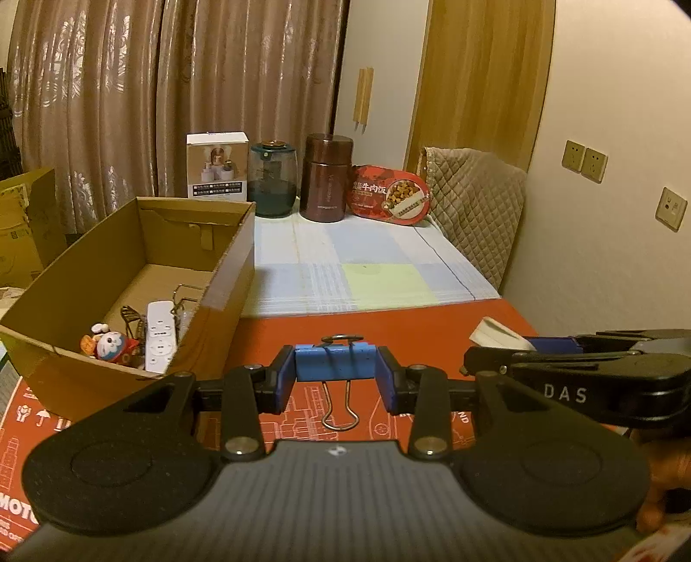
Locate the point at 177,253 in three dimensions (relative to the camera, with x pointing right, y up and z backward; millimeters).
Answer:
(-271, 35, -499)

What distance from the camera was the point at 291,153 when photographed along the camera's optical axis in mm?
684

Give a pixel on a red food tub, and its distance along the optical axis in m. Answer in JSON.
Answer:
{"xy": [391, 195], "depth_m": 0.759}

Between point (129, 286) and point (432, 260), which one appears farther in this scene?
point (432, 260)

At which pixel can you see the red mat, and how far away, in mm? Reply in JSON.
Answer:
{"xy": [389, 324], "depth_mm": 465}

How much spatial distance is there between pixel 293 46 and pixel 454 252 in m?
1.239

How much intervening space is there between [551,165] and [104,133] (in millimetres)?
1942

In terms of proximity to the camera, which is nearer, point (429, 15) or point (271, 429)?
point (271, 429)

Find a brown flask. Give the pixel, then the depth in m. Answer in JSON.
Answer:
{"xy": [327, 177], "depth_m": 0.692}

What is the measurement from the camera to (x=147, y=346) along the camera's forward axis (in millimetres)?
330

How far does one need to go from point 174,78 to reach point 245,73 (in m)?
0.340

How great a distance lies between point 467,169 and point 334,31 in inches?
39.78

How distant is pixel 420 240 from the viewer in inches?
28.31

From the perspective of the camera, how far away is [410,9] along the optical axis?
0.685m

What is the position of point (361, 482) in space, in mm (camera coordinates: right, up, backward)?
(4, -38, -50)

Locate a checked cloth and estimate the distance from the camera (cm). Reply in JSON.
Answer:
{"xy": [367, 268], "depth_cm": 59.0}

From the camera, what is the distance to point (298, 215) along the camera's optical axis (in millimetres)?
762

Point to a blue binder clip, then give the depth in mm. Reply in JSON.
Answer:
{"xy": [335, 361], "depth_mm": 140}

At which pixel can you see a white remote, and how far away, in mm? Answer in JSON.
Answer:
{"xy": [159, 331], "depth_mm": 356}

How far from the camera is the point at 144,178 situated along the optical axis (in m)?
1.397

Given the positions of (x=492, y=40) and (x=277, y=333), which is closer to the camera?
(x=277, y=333)

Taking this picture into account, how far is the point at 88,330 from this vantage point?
0.337 metres

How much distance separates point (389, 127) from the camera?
92.3 cm
